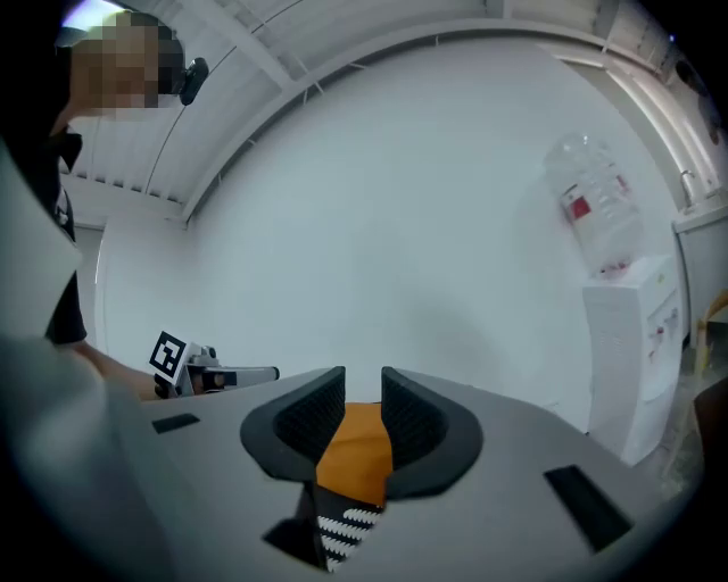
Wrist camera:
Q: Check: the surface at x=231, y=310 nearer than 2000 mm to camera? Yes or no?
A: Yes
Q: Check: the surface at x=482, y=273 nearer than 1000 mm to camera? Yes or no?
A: Yes
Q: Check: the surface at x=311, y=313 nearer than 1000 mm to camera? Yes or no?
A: Yes
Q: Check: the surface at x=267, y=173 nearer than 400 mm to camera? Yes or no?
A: No
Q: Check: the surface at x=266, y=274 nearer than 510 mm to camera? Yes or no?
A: No
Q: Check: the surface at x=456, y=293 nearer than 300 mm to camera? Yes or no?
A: No
